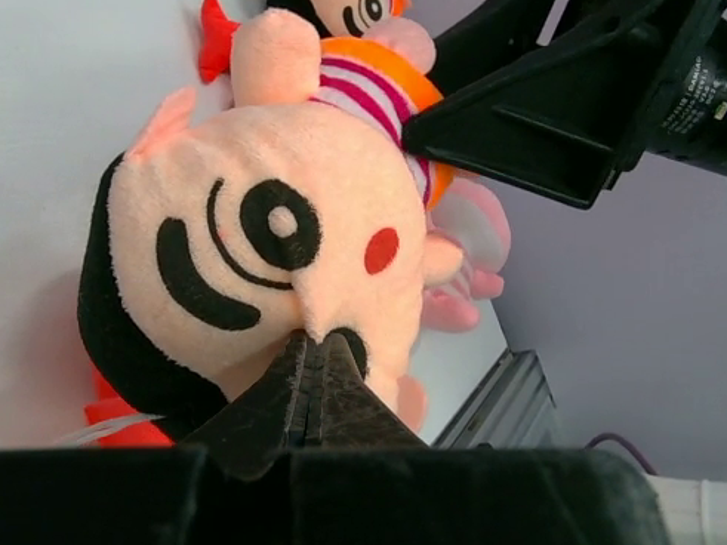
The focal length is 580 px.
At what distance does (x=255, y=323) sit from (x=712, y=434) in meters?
0.749

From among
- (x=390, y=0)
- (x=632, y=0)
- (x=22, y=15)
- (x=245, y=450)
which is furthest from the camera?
(x=390, y=0)

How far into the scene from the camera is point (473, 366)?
0.660 meters

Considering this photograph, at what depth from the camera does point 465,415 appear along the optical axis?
623 millimetres

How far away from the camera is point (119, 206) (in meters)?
0.138

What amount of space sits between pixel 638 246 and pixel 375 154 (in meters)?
0.627

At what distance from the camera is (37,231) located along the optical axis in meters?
0.308

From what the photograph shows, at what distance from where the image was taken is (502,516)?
0.032 metres

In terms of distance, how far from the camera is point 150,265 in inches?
5.46

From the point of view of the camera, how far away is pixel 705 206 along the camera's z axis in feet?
2.100

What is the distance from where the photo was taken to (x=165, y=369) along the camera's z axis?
0.156 meters

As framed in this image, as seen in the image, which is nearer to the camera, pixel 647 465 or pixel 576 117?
pixel 576 117

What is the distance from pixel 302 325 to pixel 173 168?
4.9 cm

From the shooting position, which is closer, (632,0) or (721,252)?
(632,0)

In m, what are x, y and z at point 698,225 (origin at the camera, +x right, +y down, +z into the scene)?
(0.369, -0.051, 0.649)

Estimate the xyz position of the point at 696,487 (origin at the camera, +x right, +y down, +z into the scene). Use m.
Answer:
(0.247, 0.160, 0.433)

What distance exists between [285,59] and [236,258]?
6.9 centimetres

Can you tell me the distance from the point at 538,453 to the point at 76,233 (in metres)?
0.342

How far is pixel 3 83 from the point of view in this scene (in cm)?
31.2

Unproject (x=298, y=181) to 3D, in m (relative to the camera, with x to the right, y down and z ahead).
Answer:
(-0.016, -0.022, 0.138)

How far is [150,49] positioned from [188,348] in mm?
331

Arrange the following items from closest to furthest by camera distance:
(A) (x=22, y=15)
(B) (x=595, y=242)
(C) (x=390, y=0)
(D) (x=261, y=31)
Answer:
(D) (x=261, y=31)
(A) (x=22, y=15)
(C) (x=390, y=0)
(B) (x=595, y=242)

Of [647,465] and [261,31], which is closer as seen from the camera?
[261,31]
